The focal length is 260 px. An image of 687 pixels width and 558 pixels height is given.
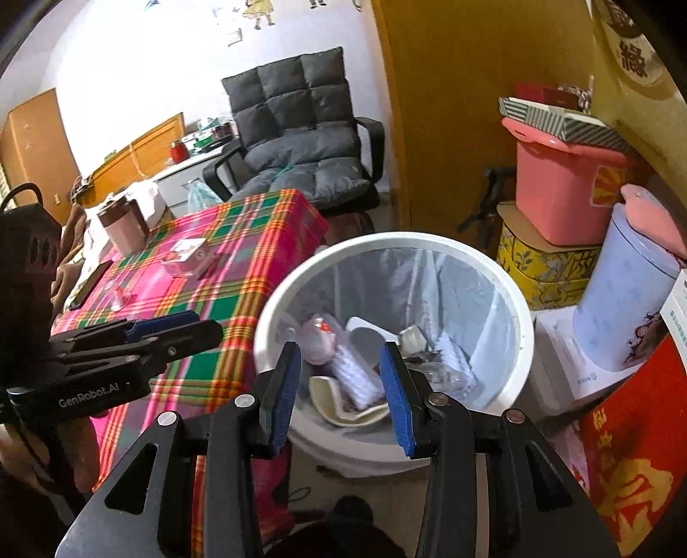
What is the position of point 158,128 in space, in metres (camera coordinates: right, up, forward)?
(-0.772, 0.694, 0.793)

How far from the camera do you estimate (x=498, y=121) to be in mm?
316

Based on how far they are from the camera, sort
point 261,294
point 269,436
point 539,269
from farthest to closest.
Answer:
point 539,269 → point 261,294 → point 269,436

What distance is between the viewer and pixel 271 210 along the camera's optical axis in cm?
34.5

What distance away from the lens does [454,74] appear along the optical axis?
281 millimetres

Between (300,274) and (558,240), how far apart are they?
37.3 centimetres

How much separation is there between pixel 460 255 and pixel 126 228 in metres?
0.495

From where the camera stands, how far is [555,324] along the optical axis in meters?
0.320

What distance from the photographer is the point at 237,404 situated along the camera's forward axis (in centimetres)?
7.1

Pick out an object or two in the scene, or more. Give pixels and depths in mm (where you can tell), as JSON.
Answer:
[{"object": "phone", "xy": [88, 286]}, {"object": "white bin", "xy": [387, 238], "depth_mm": 239}, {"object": "white bowl", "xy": [344, 413], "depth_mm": 177}, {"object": "pink tumbler", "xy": [123, 225], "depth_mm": 334}, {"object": "brown wrapper", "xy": [420, 356], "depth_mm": 248}]

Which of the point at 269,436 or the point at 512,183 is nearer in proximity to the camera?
the point at 269,436

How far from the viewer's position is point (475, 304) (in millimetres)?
215

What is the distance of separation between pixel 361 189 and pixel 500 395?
1.438 ft

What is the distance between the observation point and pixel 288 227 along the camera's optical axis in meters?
0.313

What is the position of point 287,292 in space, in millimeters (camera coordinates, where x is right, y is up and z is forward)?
(-40, -3, 214)

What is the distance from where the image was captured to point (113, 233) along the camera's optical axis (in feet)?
1.074

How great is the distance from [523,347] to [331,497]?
432mm

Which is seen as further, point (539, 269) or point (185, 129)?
point (185, 129)
